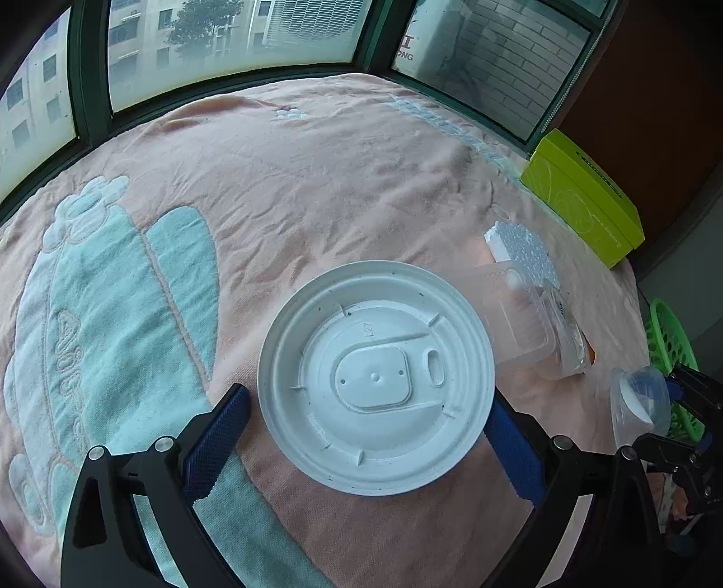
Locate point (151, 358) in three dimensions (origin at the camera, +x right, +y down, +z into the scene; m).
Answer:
(-0.104, 0.025, 0.108)

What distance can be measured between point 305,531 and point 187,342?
0.10 meters

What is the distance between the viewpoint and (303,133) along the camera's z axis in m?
0.24

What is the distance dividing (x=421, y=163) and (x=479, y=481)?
0.29 metres

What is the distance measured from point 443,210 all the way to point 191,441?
238 mm

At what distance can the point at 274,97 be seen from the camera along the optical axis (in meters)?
0.29

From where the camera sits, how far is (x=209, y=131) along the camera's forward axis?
0.22 m

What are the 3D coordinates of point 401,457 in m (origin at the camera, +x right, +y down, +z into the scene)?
(0.016, 0.060, 0.100)

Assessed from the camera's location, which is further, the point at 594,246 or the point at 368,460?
the point at 594,246

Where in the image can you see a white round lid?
[376, 377]

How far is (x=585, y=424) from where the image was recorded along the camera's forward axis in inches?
5.87

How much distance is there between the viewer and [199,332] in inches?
4.85

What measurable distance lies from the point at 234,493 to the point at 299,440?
4.0 centimetres

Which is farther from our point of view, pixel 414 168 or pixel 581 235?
pixel 581 235

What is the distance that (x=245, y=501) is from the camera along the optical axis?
9.0 cm

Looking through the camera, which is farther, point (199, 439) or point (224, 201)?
point (224, 201)

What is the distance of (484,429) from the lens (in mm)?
97

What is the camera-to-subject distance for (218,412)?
8.5 cm
